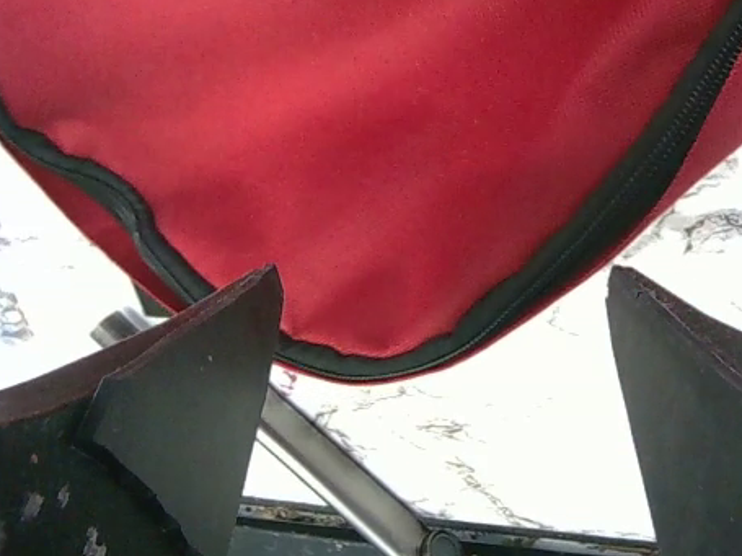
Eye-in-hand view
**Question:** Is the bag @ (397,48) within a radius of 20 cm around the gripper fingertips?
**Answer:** Yes.

